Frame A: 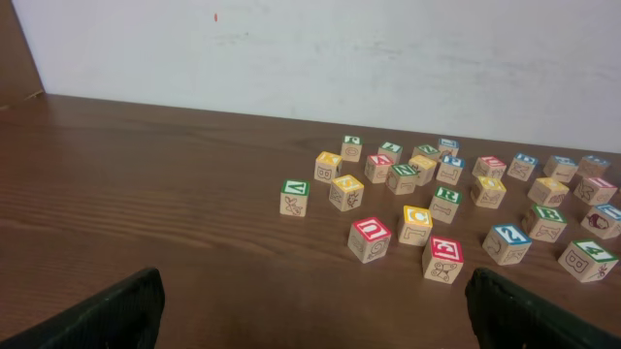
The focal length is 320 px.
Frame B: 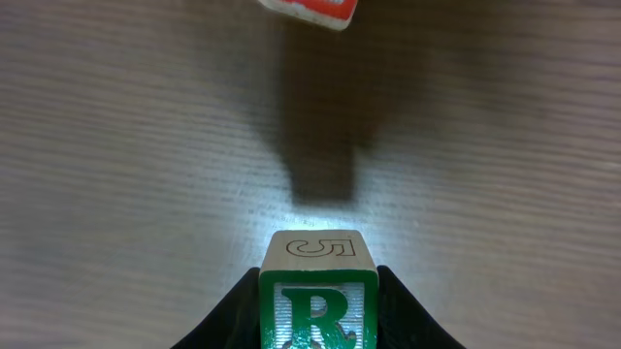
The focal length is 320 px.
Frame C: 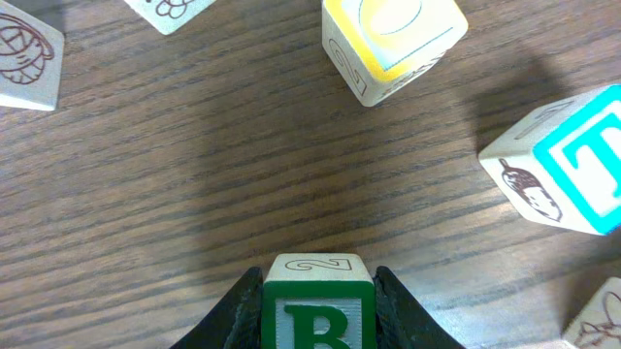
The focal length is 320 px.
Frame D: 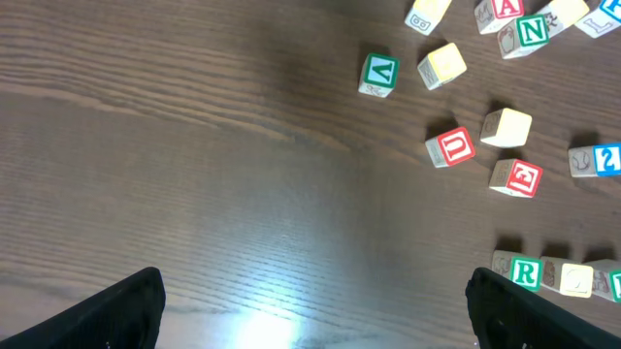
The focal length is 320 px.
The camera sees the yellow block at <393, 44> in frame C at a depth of 8.5 centimeters.
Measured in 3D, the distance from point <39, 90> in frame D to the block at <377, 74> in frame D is 34.3 centimeters.
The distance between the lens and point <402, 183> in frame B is 12.7 centimeters.
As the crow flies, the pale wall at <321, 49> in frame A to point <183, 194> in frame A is 33.8 centimeters.
